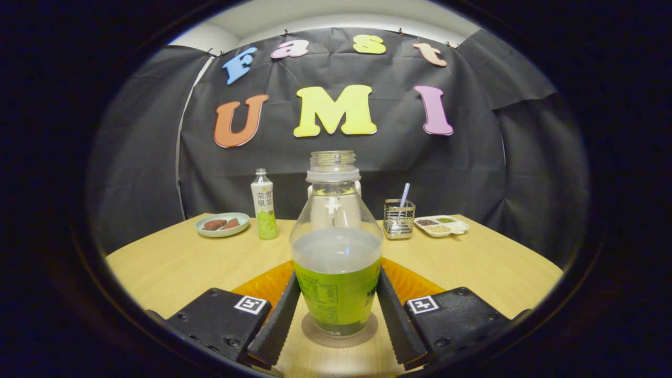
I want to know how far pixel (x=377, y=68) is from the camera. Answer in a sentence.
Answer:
It's 0.600 m away.
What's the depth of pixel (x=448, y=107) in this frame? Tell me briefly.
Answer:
Somewhere near 0.583 m.
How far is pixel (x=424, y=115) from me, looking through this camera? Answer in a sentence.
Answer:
That's 0.601 m.
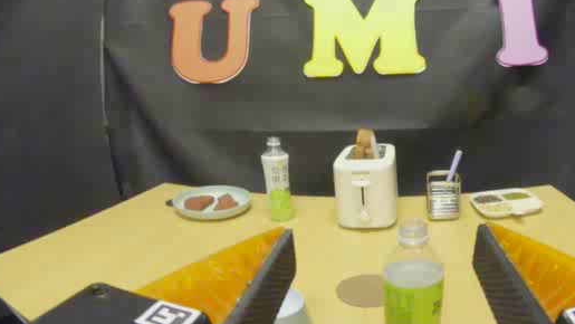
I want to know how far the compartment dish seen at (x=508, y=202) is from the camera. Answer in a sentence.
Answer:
It's 0.700 m away.
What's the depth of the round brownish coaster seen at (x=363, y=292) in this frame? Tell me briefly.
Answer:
Somewhere near 0.493 m.
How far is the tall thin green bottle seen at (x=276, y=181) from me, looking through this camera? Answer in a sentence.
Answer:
That's 0.802 m.
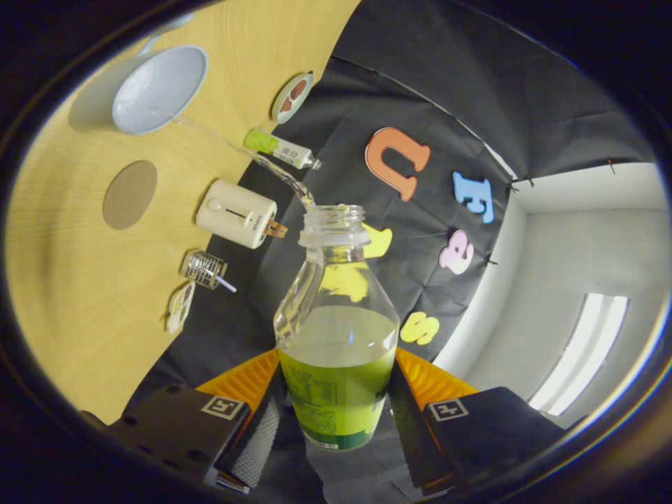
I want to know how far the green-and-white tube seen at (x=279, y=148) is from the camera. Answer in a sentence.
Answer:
It's 0.536 m away.
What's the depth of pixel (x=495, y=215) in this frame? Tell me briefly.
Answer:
Somewhere near 1.121 m.
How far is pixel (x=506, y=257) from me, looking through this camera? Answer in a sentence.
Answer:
That's 1.336 m.
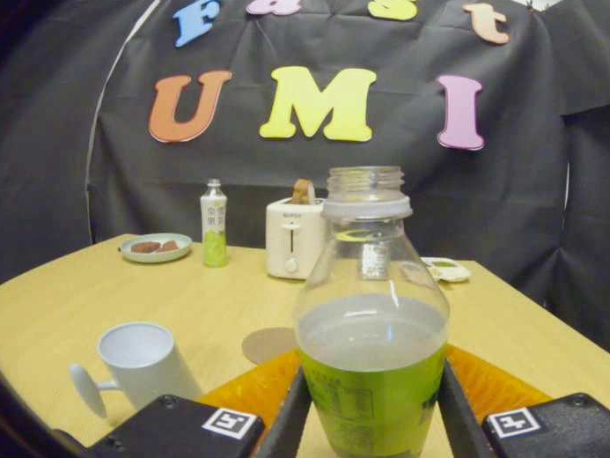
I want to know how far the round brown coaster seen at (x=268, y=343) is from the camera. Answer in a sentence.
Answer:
It's 0.323 m away.
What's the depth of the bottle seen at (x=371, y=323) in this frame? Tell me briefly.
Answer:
Somewhere near 0.090 m.
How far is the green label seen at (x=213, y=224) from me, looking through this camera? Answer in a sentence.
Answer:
That's 0.613 m.
